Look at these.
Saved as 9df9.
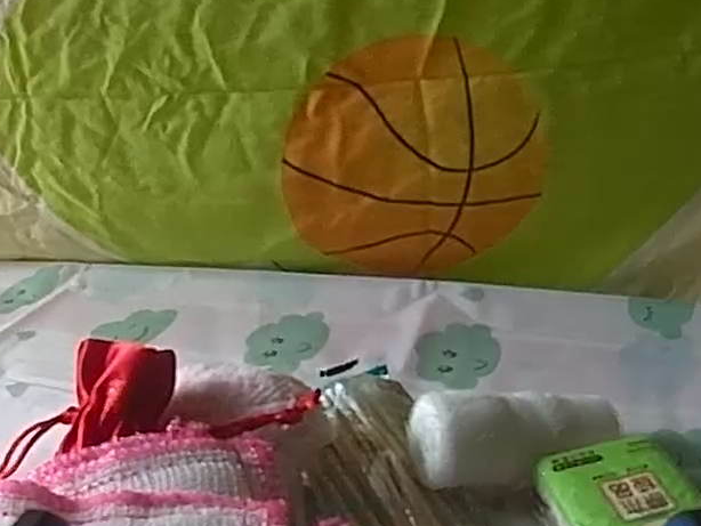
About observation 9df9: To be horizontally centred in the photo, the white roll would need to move left.
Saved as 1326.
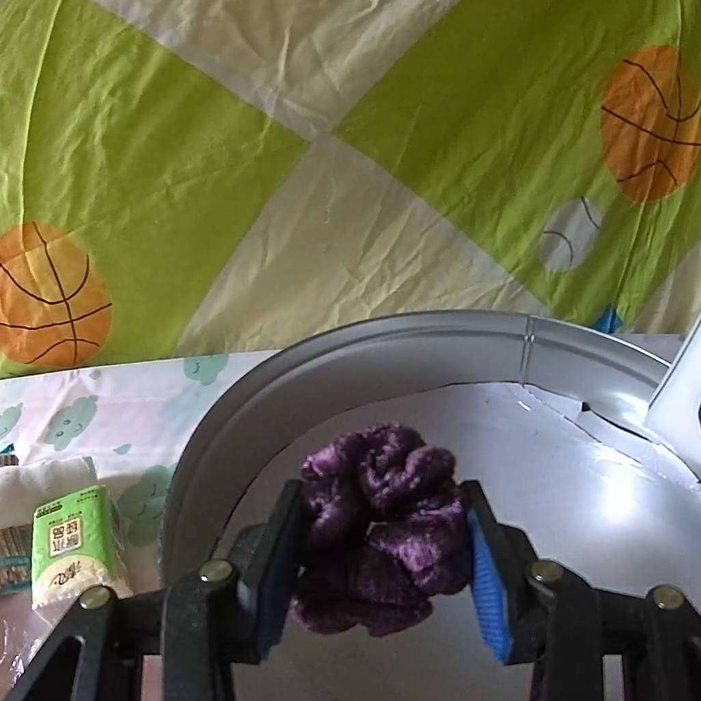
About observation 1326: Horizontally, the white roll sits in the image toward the left.
